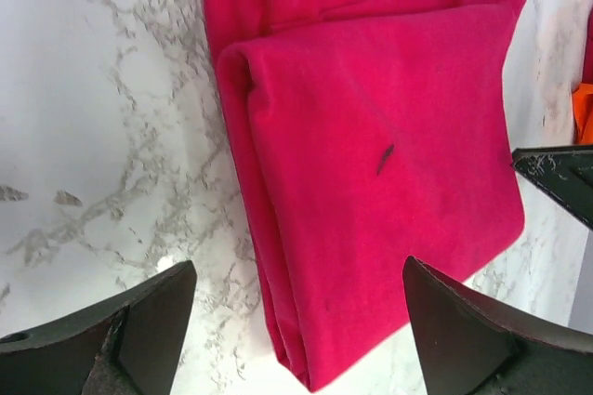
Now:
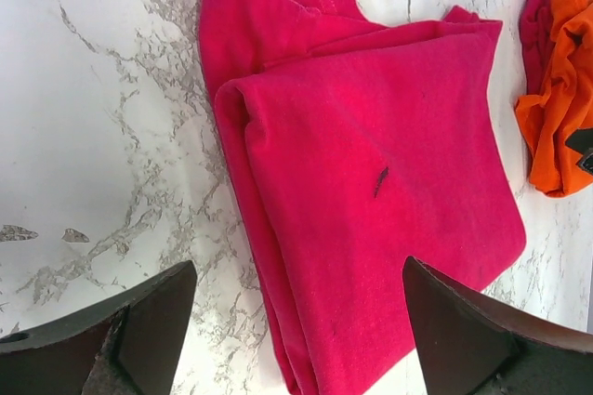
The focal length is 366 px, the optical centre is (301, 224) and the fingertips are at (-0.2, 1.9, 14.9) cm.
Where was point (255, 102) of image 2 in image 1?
[260, 68]
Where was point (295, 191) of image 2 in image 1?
[296, 165]
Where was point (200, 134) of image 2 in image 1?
[200, 98]
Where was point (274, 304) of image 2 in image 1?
[268, 277]
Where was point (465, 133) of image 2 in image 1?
[475, 112]
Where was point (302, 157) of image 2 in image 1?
[306, 130]
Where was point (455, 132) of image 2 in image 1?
[465, 111]
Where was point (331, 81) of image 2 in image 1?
[341, 49]
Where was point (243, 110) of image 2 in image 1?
[247, 76]
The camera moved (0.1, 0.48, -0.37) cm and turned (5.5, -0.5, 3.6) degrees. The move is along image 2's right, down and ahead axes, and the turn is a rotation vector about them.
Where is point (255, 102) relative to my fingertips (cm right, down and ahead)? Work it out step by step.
Same point in image 1: (260, 68)
Lens distortion: small
Without the rotation = (260, 68) rotated by (-5.5, 0.5, -3.6) degrees = (256, 111)
Parallax in y = 111 - 102 = 9 px, too small to triangulate
Depth by eye ≈ 14.8 cm
Right of the camera = (x - centre x) * depth / focal length = (255 - 301) * 14.8 / 366 = -1.9 cm
Down from the camera = (y - centre y) * depth / focal length = (102 - 224) * 14.8 / 366 = -4.9 cm
From the fingertips = (right, down, depth) - fingertips = (-1.9, -4.9, 14.8) - (-0.2, 1.9, 14.9) = (-1.7, -6.8, -0.1) cm
Between the fingers? no
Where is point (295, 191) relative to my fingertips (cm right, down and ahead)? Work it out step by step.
Same point in image 1: (296, 165)
Lens distortion: small
Without the rotation = (296, 165) rotated by (-5.5, 0.5, -3.6) degrees = (297, 201)
Parallax in y = 201 - 191 = 10 px
Pixels from centre = 201 - 224 = -23 px
Depth = (focal length * move down - pixels from centre * move ahead) / parallax = (366 * 0.48 - (-23) * (-0.37)) / 10 = (175.68 - 8.51) / 10 = 167.17 / 10 = 16.7 cm
Right of the camera = (x - centre x) * depth / focal length = (295 - 301) * 16.7 / 366 = -0.3 cm
Down from the camera = (y - centre y) * depth / focal length = (191 - 224) * 16.7 / 366 = -1.5 cm
From the fingertips = (right, down, depth) - fingertips = (-0.3, -1.5, 16.7) - (-0.2, 1.9, 14.9) = (-0.1, -3.4, 1.8) cm
Between the fingers? no
